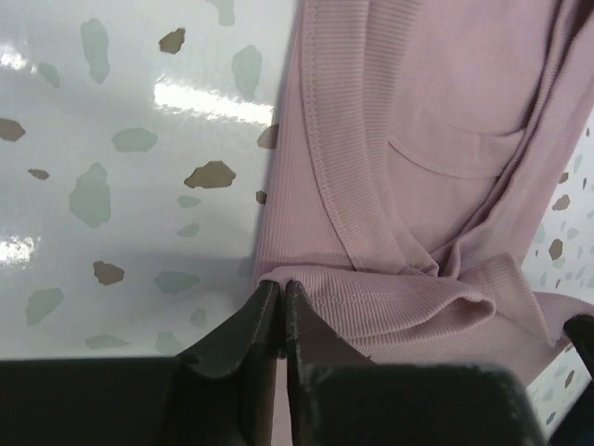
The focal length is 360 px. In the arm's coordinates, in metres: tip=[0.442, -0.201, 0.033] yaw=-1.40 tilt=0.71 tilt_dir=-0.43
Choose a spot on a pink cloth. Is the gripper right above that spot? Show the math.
Pink cloth: at (433, 115)
Spot straight below the gripper: (270, 274)
Offset right in the image: about 0.087 m
Offset up in the image: about 0.068 m
Image right, in the arm's axes = (cos(yaw), sin(yaw)) = (cos(-1.40), sin(-1.40)) = (0.170, -0.985)
Image up, in the arm's axes = (-sin(yaw), cos(yaw)) = (0.985, 0.170)
Move = offset right * image right + offset up * image up = 0.087 * (0.170, -0.985) + 0.068 * (0.985, 0.170) = (0.082, -0.074) m
New position = tip + move = (0.442, -0.201) + (0.082, -0.074) = (0.524, -0.275) m
Distance to move = sqrt(0.082^2 + (-0.074)^2) = 0.110 m
Lined up (within 0.02 m)? 0.110 >= 0.02, so no
